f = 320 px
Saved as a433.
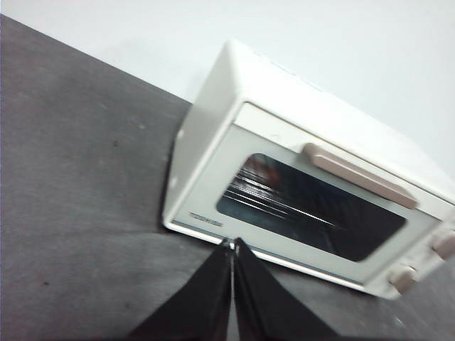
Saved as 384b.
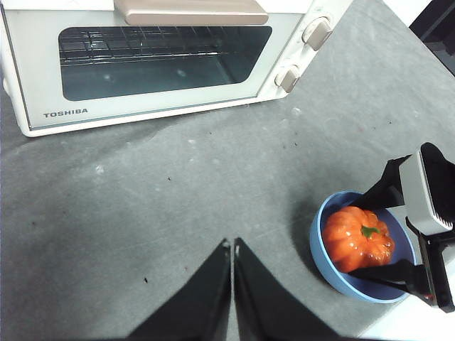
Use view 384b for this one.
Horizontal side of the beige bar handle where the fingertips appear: right
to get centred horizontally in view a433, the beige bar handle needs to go left.
